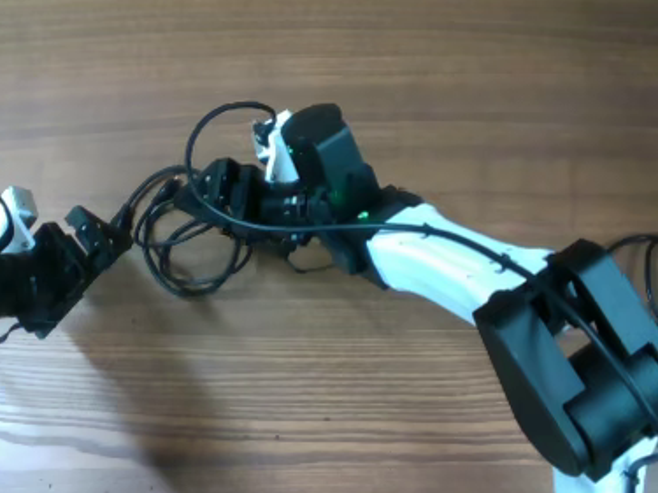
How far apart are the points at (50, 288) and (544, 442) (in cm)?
46.8
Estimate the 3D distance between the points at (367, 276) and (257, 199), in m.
0.15
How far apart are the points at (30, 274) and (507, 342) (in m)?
0.45
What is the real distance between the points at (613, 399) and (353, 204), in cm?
30.6
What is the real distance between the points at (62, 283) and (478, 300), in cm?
41.5
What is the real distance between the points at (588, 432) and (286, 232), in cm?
38.1
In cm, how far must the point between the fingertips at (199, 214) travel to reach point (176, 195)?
4.7
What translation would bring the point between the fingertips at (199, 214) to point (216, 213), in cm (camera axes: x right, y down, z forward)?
2.7, 0.6, -9.1
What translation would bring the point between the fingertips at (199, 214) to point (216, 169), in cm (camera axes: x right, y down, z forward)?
2.7, -3.8, -8.6
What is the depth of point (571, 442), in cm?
48.7
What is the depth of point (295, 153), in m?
0.72
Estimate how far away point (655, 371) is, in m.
0.50
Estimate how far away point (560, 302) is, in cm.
53.0
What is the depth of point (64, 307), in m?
0.86
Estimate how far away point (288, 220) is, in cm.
77.9
